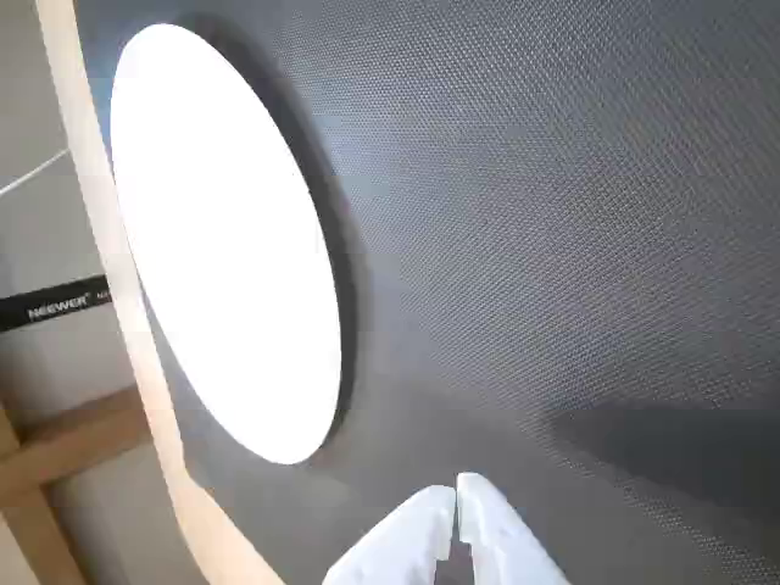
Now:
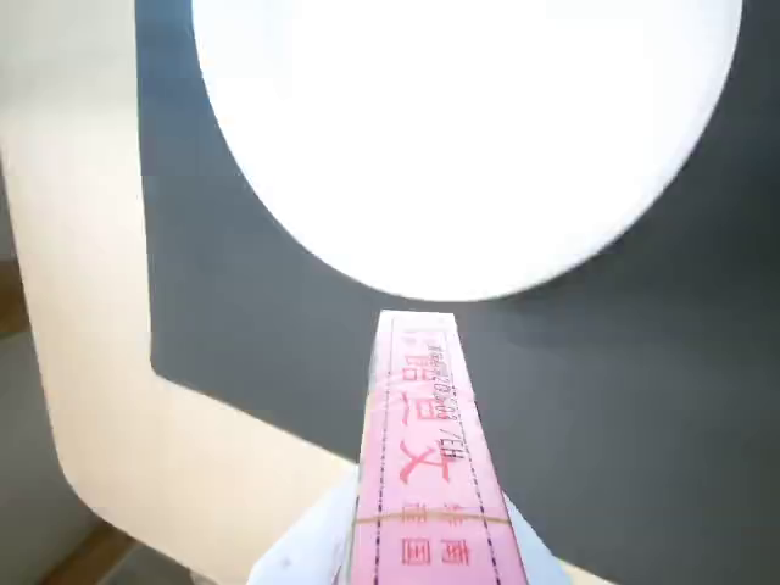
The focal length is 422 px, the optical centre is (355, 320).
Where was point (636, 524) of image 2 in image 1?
out of view
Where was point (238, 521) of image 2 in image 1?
out of view
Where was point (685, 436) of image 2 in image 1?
out of view
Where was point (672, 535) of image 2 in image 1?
out of view
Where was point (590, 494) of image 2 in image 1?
out of view
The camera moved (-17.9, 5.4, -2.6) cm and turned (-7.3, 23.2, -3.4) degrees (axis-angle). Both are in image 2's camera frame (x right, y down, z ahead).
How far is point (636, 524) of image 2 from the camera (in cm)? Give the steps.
Same point in image 1: out of view, so can't triangulate
Estimated depth ≈ 19.5 cm
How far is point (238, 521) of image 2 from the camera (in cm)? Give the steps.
Same point in image 1: out of view, so can't triangulate
Estimated depth ≈ 30.1 cm
